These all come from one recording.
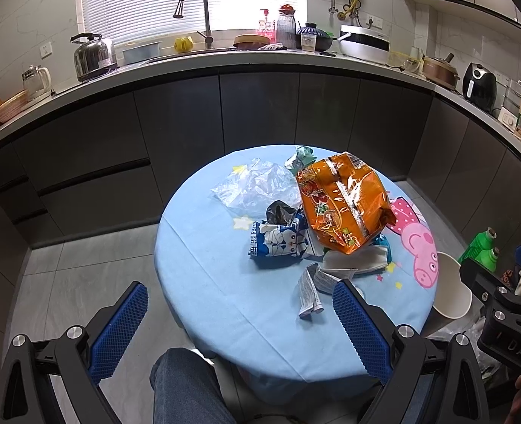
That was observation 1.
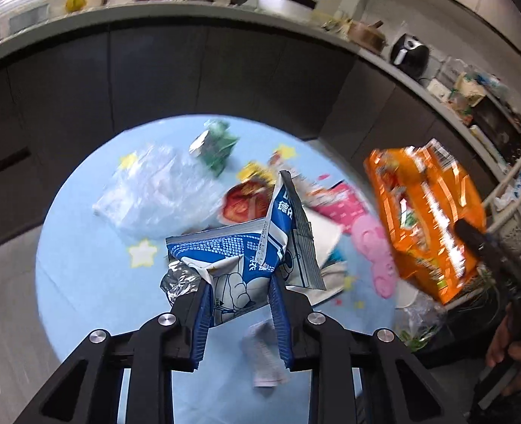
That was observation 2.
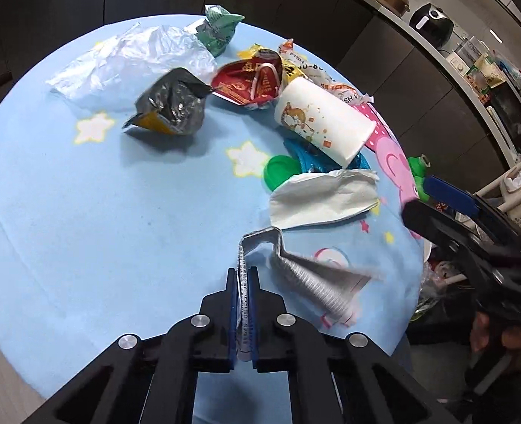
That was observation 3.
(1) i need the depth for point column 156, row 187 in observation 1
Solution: around 101.8cm
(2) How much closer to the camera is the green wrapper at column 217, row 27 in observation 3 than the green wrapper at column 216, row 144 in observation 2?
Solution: 13.0cm
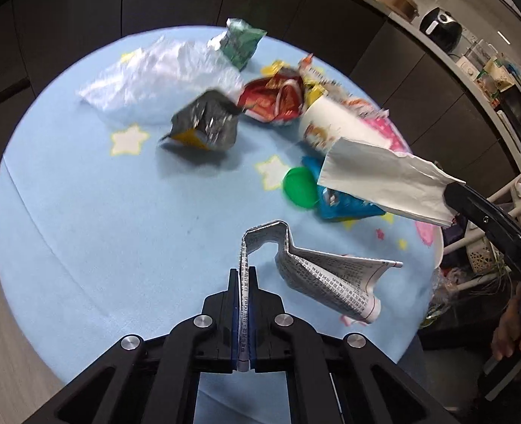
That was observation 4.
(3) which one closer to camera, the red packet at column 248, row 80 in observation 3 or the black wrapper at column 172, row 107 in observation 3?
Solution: the black wrapper
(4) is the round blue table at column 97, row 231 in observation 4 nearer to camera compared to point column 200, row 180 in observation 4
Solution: yes
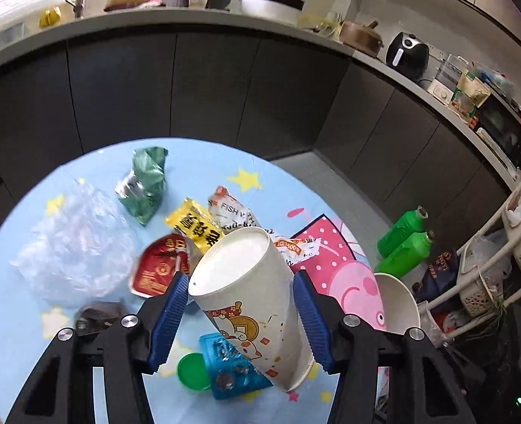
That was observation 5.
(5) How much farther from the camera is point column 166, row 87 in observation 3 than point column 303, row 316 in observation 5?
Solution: 3.7cm
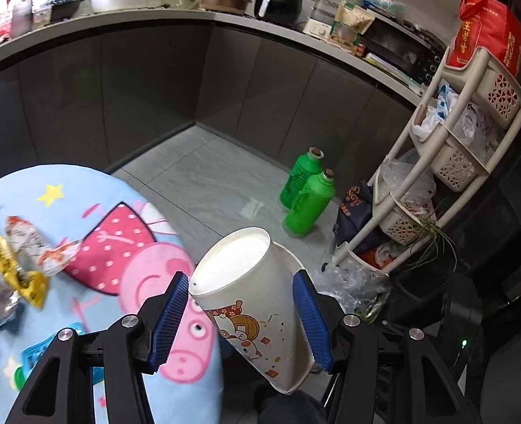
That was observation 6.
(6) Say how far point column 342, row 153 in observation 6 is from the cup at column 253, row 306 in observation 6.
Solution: around 120.3cm
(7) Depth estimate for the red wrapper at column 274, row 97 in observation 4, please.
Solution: around 24.4cm
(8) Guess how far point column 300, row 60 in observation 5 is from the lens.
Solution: around 91.4cm
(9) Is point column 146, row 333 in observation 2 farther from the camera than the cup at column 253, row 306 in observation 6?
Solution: no
